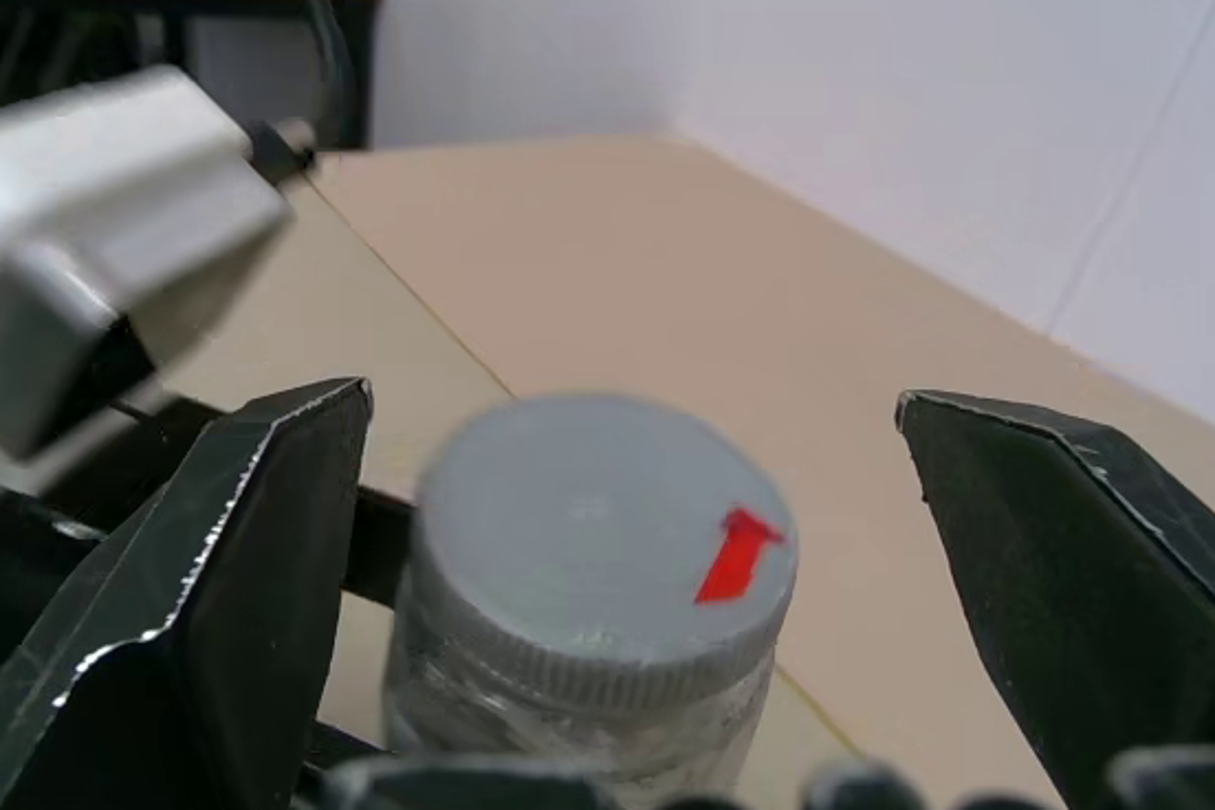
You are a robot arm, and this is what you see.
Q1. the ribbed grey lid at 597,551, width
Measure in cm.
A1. 4.7 centimeters

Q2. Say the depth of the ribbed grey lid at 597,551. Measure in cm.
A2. 10.5 centimeters

